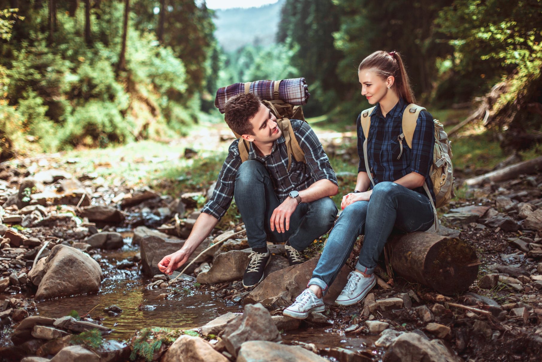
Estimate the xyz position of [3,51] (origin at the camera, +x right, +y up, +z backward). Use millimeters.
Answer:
(-5407, 2610, -8366)

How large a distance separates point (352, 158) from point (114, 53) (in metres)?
9.01

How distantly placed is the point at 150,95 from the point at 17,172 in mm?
8570

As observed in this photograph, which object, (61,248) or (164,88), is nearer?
(61,248)

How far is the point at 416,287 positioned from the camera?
2871 mm

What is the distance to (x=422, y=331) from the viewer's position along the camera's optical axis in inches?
95.4

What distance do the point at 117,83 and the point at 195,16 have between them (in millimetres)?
8456

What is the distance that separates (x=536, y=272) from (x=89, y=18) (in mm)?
13583

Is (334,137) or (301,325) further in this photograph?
(334,137)

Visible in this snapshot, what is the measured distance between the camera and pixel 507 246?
3766 millimetres

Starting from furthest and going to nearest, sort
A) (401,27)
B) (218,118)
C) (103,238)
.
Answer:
1. (218,118)
2. (401,27)
3. (103,238)

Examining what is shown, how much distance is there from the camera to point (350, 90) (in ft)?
94.3

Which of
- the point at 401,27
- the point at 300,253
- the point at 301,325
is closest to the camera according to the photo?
the point at 301,325

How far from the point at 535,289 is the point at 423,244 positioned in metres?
0.93

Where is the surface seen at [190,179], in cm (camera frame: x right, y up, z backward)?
(-158, 2, -806)

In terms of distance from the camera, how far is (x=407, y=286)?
116 inches

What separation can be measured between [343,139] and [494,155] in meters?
5.61

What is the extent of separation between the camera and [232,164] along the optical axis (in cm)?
341

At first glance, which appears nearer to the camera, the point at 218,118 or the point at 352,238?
the point at 352,238

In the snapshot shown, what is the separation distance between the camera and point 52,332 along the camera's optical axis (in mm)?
2497

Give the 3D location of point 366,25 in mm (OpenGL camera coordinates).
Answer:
(4625, 7537, -19980)

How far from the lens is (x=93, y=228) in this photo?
566 centimetres

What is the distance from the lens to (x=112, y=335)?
263 cm
